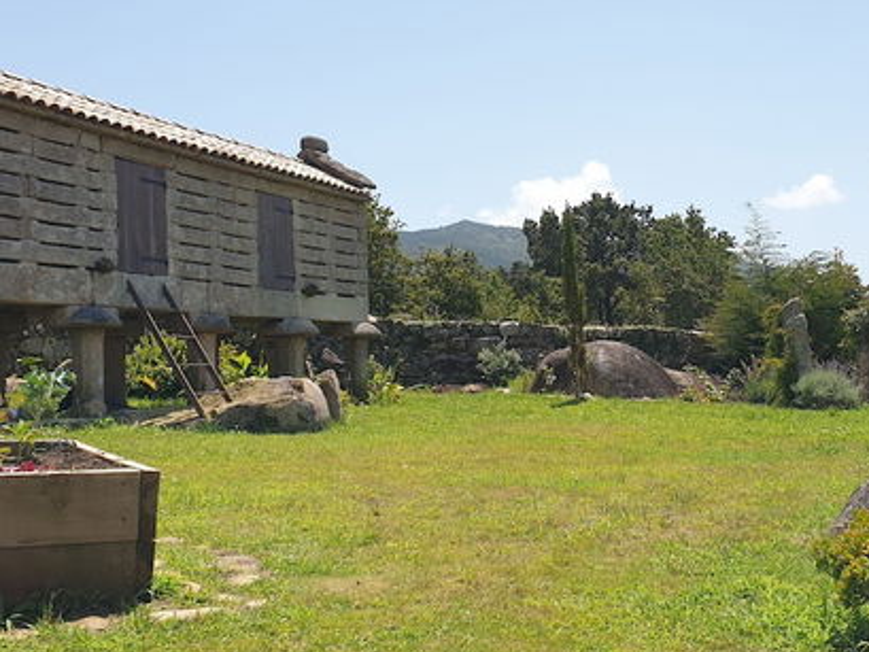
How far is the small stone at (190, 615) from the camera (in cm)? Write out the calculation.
Edges: (148, 616), (223, 611)
True size ~ 38.5 cm
Apparent size = sqrt((223 - 148)**2 + (616 - 611)**2) = 75 px
Focal length ~ 970 px
Distance from the camera = focal length * true size / apparent size = 970 * 38.5 / 75 = 497.9 cm
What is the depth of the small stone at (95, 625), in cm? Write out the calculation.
Edges: (69, 624), (114, 624)
True size ~ 22.6 cm
Apparent size = 114 - 69 = 45 px
Distance from the camera = focal length * true size / apparent size = 970 * 22.6 / 45 = 487.2 cm
